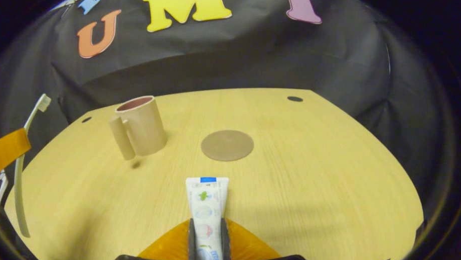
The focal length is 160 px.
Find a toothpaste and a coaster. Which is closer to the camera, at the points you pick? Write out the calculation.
Toothpaste: at (206, 188), depth ~ 15.7 cm
Coaster: at (226, 146), depth ~ 28.6 cm
Comparison: 15.7 < 28.6
Closer: toothpaste
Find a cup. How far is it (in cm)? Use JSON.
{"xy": [135, 123], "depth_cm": 25.0}
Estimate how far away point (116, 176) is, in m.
0.251
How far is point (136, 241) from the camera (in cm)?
15.1
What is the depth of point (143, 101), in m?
0.291
